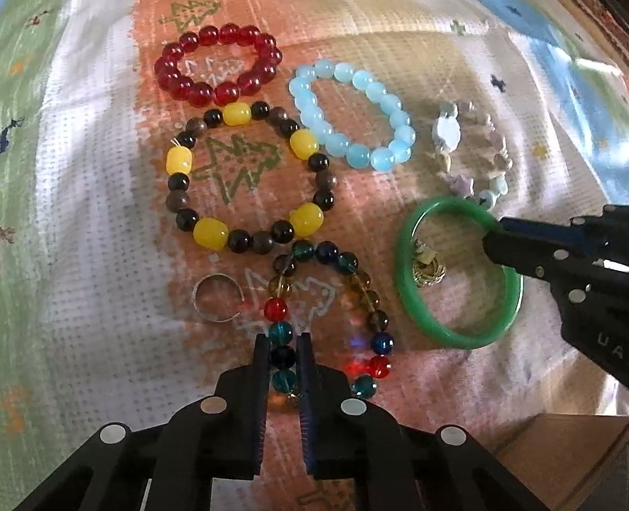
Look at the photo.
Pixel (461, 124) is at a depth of 16.6 cm.
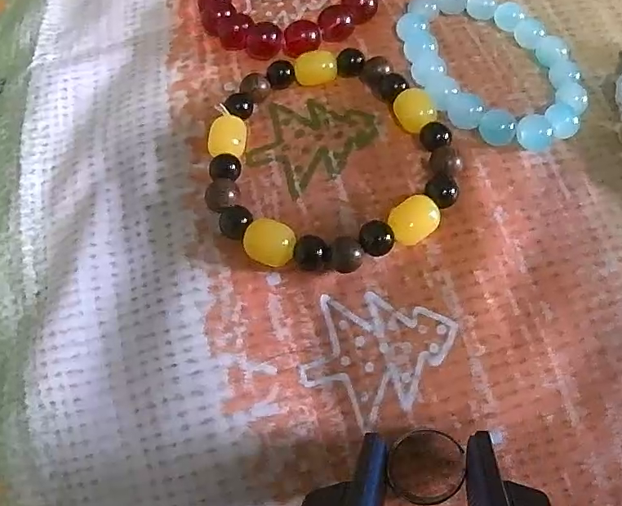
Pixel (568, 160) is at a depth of 14.0 cm.
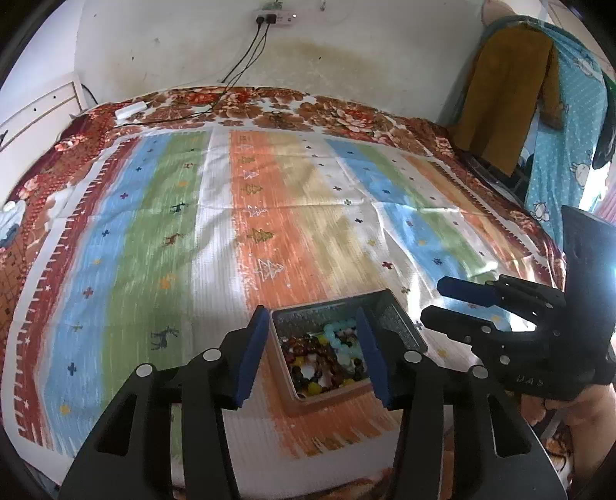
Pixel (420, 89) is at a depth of 100.8 cm.
